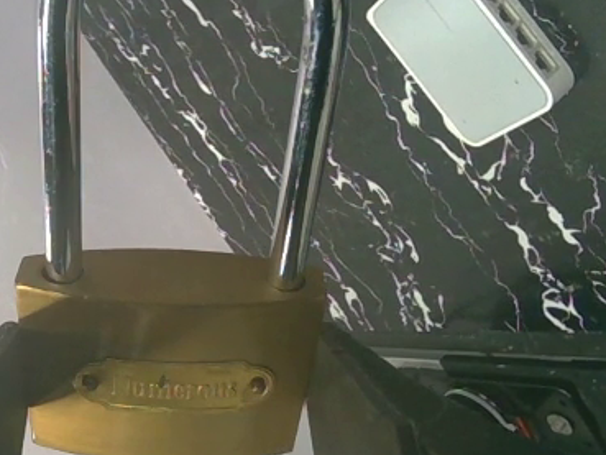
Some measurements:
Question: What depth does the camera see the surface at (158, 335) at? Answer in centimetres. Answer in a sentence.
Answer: The camera is separated from the surface at (158, 335) by 12.7 cm.

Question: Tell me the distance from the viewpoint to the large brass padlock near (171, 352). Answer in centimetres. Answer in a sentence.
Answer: The z-distance from the camera to the large brass padlock near (171, 352) is 12.9 cm.

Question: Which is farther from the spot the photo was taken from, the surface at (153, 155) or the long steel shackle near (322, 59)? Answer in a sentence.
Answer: When the surface at (153, 155) and the long steel shackle near (322, 59) are compared by camera distance, the farther is the surface at (153, 155).

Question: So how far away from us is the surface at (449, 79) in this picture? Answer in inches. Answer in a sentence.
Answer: The estimated depth of the surface at (449, 79) from the camera is 16.8 in.

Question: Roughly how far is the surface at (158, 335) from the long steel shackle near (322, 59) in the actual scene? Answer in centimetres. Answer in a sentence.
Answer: The Euclidean distance from the surface at (158, 335) to the long steel shackle near (322, 59) measures 5.6 cm.

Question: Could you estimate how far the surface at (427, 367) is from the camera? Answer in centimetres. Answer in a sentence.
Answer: The estimated depth of the surface at (427, 367) from the camera is 67.2 cm.

